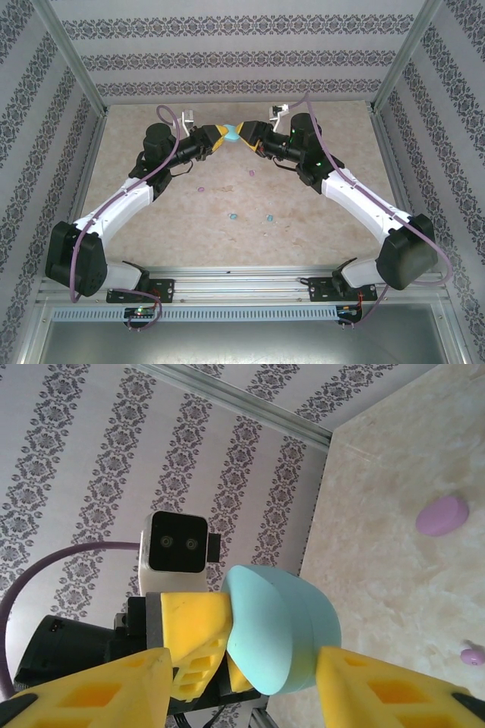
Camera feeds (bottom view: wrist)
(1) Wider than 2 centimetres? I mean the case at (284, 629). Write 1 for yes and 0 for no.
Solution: 1
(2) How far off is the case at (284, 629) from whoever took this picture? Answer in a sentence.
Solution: The case at (284, 629) sits about 9.6 centimetres away.
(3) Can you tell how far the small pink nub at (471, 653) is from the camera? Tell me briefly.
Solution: Somewhere near 31.3 centimetres.
